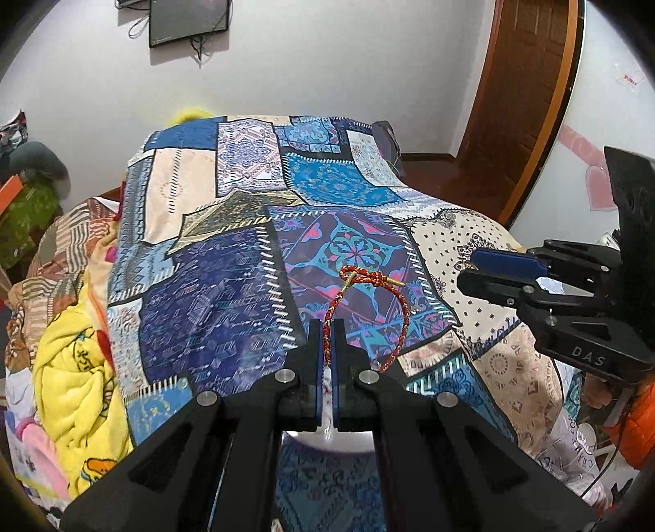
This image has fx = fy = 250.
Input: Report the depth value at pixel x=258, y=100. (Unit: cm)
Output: about 114.4 centimetres
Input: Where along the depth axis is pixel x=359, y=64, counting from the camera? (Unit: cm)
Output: about 115.9 centimetres
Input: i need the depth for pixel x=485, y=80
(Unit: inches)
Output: about 51.6 inches
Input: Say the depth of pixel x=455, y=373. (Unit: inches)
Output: about 9.3 inches
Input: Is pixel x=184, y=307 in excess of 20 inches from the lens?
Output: no
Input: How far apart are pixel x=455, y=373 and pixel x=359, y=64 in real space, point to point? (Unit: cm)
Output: about 161.7 centimetres
